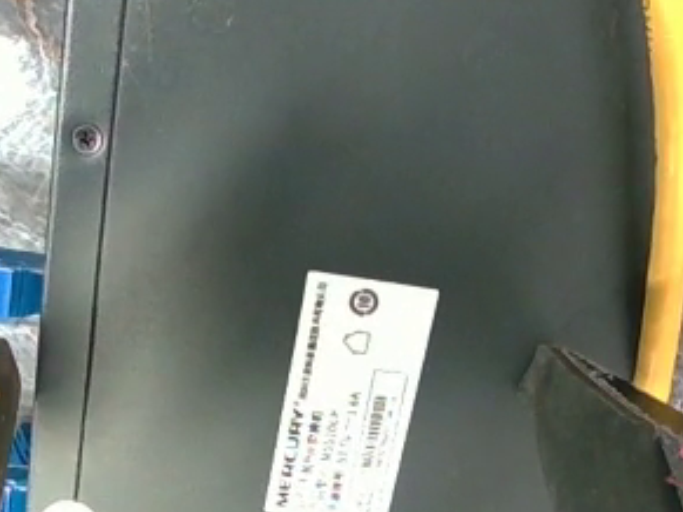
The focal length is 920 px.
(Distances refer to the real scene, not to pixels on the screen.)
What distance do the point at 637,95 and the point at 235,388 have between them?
79mm

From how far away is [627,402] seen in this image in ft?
0.388

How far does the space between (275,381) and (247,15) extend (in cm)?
5.9

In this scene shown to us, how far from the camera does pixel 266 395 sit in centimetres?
15.4

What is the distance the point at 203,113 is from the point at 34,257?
0.144 ft

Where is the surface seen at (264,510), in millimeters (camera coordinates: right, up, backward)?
(-14, -45, -161)

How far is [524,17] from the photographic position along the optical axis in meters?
0.137

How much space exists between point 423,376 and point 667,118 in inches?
2.19

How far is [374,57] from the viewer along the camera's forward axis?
0.137 m

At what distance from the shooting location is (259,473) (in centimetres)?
15.8

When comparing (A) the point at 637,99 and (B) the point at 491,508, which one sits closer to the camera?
(A) the point at 637,99

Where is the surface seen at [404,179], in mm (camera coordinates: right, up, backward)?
(10, 12, -143)

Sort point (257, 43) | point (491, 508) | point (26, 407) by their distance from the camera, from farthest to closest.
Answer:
1. point (26, 407)
2. point (491, 508)
3. point (257, 43)

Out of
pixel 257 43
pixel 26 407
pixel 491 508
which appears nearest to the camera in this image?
pixel 257 43

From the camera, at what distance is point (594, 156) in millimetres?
144

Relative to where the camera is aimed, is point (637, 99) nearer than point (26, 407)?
Yes

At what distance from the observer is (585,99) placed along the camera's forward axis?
0.464 feet

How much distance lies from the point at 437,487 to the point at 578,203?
5.5 centimetres

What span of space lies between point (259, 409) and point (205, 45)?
0.199ft

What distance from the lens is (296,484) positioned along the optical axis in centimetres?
16.0

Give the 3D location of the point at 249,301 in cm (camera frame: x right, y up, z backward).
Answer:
(-1.5, -0.7, -14.8)

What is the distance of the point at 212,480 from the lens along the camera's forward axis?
158 millimetres
